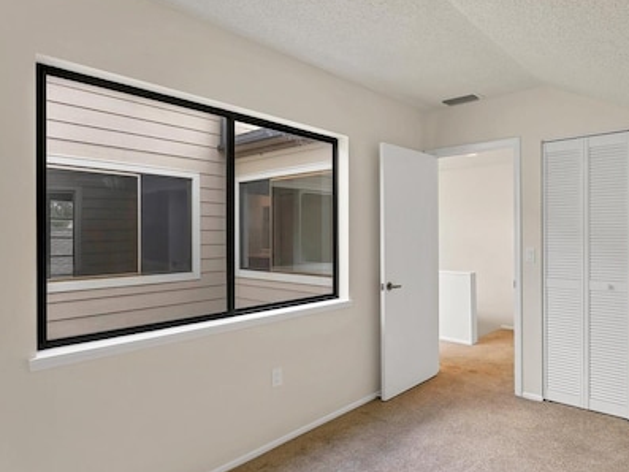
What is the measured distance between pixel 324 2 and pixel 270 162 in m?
1.42

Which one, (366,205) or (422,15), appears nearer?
(422,15)

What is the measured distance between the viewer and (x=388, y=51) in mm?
2728

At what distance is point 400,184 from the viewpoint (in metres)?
3.61

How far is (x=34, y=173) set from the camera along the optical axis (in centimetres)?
205

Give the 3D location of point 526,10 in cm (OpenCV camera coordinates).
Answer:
(90, -96, 176)

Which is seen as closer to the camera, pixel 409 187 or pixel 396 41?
pixel 396 41

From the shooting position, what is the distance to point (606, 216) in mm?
2938

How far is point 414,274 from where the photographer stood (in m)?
3.78

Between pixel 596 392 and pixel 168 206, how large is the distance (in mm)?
3217

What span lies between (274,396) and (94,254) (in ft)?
4.33

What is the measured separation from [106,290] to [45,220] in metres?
0.61

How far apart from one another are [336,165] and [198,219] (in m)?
1.15

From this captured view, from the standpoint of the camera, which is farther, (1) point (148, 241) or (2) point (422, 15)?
(1) point (148, 241)

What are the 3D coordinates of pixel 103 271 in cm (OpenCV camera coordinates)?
(-109, 19, 258)

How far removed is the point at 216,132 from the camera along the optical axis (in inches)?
115

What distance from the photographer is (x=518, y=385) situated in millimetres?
3378

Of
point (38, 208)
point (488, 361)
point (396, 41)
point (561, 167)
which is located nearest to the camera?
point (38, 208)

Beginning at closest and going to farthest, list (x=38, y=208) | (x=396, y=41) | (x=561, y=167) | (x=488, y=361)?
1. (x=38, y=208)
2. (x=396, y=41)
3. (x=561, y=167)
4. (x=488, y=361)

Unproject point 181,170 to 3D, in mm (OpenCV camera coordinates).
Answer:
(-811, -415, 2975)

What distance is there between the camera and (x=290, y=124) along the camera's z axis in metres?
3.03

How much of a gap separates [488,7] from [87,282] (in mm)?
2408

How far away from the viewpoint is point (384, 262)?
3489 millimetres
